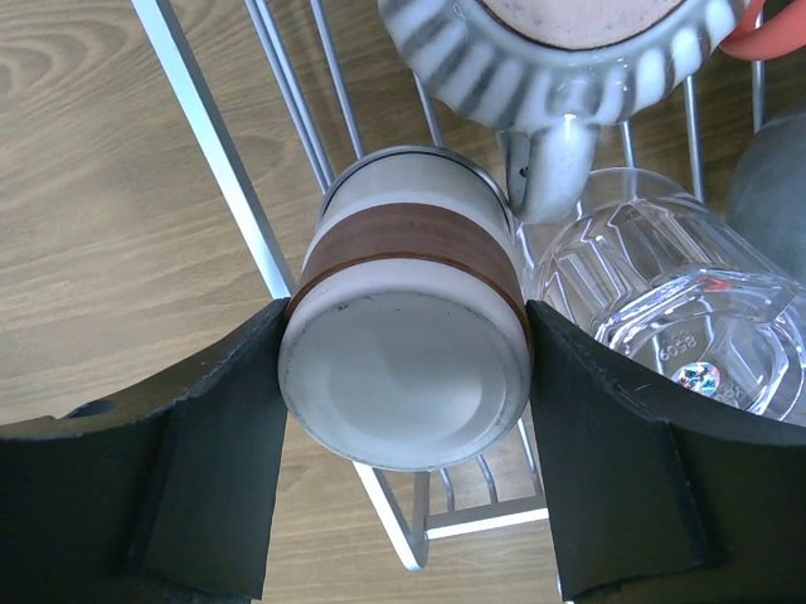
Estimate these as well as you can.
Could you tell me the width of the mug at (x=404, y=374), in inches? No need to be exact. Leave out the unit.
2

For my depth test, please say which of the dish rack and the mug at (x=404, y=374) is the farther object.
dish rack

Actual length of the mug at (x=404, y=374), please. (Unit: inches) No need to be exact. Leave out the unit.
4

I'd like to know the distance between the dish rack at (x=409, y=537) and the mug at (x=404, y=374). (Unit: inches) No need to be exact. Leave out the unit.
5

